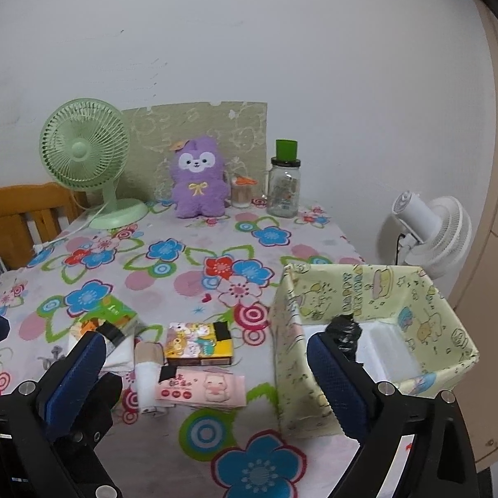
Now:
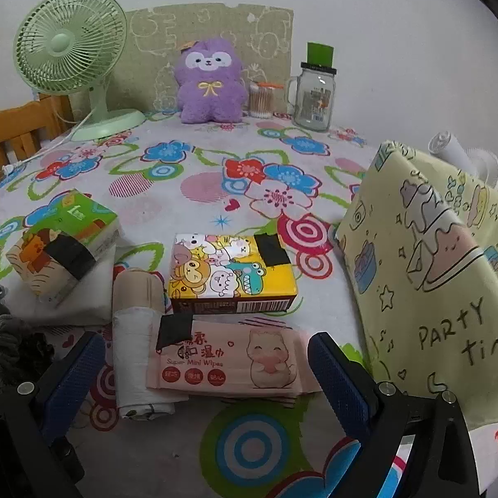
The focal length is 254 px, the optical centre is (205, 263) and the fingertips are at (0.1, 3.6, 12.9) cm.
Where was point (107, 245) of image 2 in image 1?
[131, 328]
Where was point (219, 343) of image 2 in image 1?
[190, 380]
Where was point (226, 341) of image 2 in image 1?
[193, 379]
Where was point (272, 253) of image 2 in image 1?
[222, 333]
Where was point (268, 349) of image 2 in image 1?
[215, 383]
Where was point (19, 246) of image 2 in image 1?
[79, 327]
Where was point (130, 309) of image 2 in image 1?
[144, 363]
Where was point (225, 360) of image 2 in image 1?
[192, 387]
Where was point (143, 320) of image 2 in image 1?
[152, 368]
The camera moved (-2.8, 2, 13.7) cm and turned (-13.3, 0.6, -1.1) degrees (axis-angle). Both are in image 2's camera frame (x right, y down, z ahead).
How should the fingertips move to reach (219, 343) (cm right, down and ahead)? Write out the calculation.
Match in image 1: (190, 380)
Lens distortion: too large to triangulate
Estimated depth ≈ 12.5 cm
Right of the camera ≈ 0.7 cm
Down from the camera ≈ 4.1 cm
Offset = (right, down, depth) - fingertips = (0.7, 4.1, 12.5) - (0.1, 3.6, 12.9) = (0.6, 0.5, -0.4) cm
Between the fingers? yes
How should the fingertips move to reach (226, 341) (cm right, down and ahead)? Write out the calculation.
Match in image 1: (193, 379)
Lens distortion: too large to triangulate
Estimated depth ≈ 12.6 cm
Right of the camera = (x - centre x) * depth / focal length = (226 - 205) * 12.6 / 254 = 1.0 cm
Down from the camera = (y - centre y) * depth / focal length = (341 - 263) * 12.6 / 254 = 3.9 cm
Offset = (right, down, depth) - fingertips = (1.0, 3.9, 12.6) - (0.1, 3.6, 12.9) = (0.9, 0.3, -0.3) cm
Between the fingers? yes
